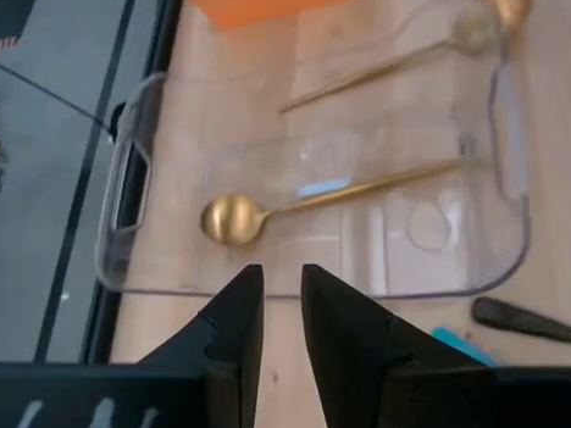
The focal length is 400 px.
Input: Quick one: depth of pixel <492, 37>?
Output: 31.3 cm
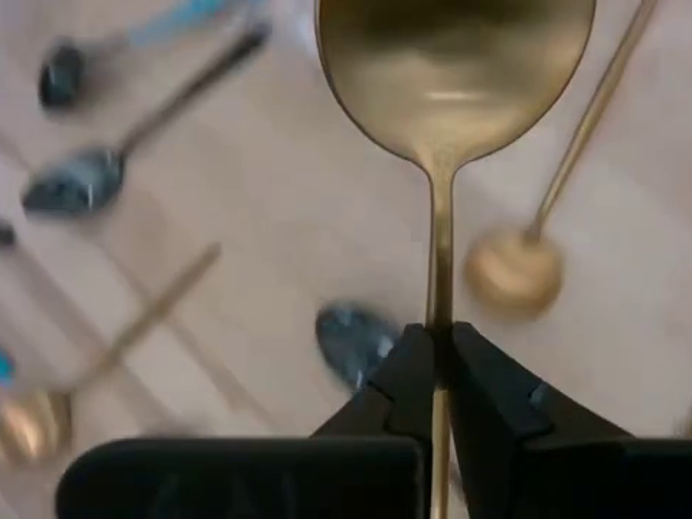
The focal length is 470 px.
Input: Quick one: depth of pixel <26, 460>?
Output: 32.7 cm
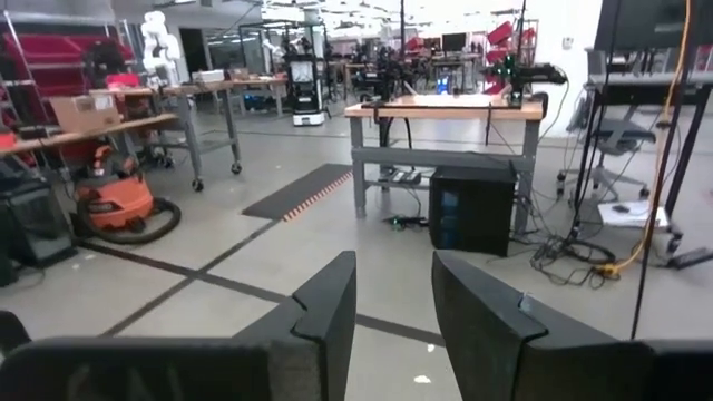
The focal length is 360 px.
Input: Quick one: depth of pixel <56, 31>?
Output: 381.8 cm
